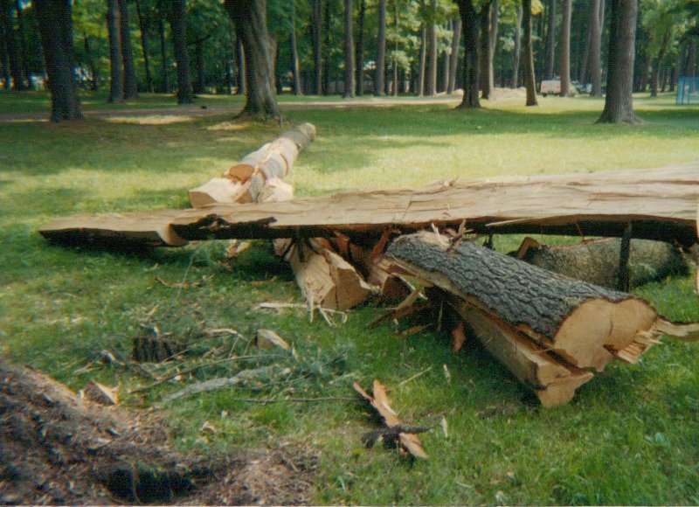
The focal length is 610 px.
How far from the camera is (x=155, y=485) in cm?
255

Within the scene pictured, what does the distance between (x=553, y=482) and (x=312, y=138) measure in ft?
44.4

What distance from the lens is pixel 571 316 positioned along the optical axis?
10.5 feet

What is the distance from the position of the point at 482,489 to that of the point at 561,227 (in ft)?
8.50

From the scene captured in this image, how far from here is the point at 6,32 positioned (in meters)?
35.3

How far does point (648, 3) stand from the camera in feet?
161

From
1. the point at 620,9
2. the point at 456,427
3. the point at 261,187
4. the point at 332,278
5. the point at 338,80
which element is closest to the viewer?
the point at 456,427

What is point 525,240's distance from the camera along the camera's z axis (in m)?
4.76

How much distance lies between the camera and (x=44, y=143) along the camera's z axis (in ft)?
46.9

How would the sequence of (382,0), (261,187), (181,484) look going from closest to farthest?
(181,484) < (261,187) < (382,0)

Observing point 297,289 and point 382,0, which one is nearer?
point 297,289

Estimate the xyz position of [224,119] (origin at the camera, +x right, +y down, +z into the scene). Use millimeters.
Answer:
(-3969, -4275, 19359)

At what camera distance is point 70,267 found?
5.84 metres

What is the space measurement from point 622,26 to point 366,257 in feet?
52.6

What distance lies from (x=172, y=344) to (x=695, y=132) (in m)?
16.3

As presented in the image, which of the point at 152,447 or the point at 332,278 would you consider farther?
the point at 332,278

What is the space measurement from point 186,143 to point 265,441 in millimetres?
12824

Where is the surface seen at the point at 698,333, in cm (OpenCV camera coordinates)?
(191, 44, 332)

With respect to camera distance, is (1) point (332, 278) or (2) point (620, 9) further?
(2) point (620, 9)

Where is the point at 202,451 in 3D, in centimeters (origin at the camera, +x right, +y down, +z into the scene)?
(-69, 93, 286)

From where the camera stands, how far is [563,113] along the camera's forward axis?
24547 millimetres

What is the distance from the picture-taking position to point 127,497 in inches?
96.5

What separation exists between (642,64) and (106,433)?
75249mm
